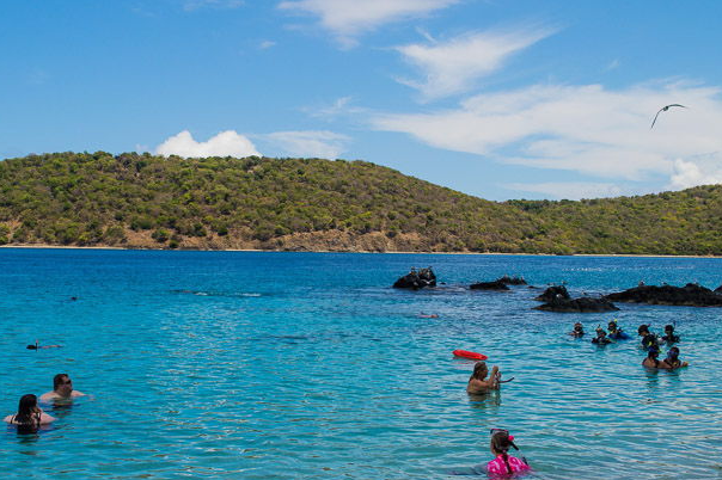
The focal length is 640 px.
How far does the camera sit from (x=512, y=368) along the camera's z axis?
22711 mm

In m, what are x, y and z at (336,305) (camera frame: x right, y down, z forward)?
(-1.85, 4.91, 48.12)

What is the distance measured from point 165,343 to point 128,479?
17.4 meters

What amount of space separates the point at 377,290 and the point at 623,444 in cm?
5066

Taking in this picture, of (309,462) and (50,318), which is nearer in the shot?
(309,462)

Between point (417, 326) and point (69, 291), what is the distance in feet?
112

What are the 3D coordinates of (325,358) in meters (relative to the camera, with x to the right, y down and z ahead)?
(-1.35, 4.54, 24.42)

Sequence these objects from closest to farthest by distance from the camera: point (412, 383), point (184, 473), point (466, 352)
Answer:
point (184, 473) < point (412, 383) < point (466, 352)

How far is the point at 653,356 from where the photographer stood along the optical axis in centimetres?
2295

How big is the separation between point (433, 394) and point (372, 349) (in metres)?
8.92

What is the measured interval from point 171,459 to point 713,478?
979 centimetres

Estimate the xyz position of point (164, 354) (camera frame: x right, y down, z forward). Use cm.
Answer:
(-770, 448, 2488)

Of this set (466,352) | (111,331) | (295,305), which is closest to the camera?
(466,352)

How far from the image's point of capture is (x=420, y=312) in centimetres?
4393

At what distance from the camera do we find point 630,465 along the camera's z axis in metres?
12.2

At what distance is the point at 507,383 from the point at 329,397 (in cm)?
582

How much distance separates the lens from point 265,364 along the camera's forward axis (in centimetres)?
2287

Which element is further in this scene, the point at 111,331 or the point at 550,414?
the point at 111,331

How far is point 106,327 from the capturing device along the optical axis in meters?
32.6

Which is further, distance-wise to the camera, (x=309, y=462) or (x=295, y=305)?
(x=295, y=305)

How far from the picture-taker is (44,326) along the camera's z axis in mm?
32469

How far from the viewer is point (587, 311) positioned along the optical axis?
1780 inches

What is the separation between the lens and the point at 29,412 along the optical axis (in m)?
13.6
